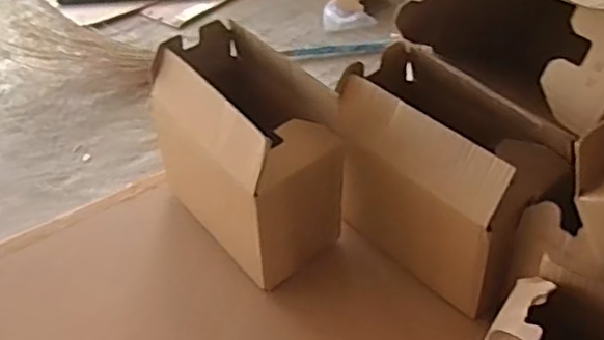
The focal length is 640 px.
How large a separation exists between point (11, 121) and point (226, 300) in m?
1.802

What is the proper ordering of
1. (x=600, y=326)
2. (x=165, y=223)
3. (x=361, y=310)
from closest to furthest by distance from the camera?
1. (x=600, y=326)
2. (x=361, y=310)
3. (x=165, y=223)

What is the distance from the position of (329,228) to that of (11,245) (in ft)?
1.329

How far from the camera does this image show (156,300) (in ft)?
2.606

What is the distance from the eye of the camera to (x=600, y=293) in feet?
1.731

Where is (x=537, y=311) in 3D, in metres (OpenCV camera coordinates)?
(0.195, 0.117, 0.530)

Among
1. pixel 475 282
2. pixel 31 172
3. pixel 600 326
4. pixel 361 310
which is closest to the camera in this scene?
pixel 600 326

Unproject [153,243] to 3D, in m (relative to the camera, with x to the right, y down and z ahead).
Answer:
(-0.195, 0.096, 0.838)

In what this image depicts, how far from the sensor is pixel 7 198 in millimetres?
1969

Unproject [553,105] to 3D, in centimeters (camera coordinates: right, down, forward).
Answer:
(22.9, -5.9, 58.4)

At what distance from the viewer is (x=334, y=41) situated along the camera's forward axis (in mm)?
2761

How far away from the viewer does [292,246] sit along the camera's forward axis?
2.459ft

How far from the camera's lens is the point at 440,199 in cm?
66.0

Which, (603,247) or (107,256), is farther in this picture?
(107,256)

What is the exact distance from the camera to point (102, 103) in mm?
2430

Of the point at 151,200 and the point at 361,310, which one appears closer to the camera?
the point at 361,310

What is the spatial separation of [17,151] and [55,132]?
0.155 meters

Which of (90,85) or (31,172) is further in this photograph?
(90,85)

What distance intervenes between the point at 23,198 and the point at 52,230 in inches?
49.35

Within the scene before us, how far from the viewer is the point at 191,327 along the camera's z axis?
2.550ft

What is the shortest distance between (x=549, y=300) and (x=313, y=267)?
1.099ft

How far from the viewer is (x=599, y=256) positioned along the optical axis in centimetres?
53.9

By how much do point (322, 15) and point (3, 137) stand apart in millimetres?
1438
